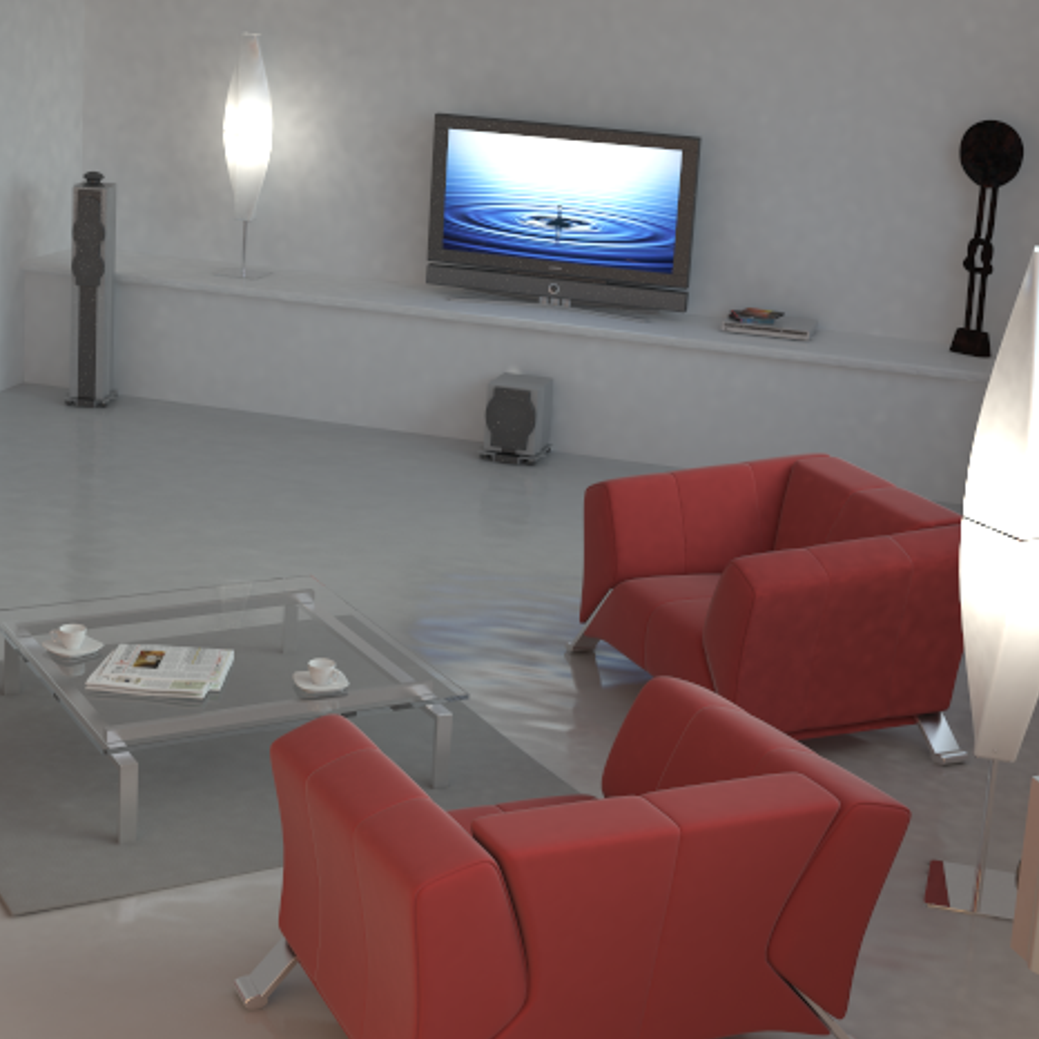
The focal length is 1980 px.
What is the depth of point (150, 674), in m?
5.75
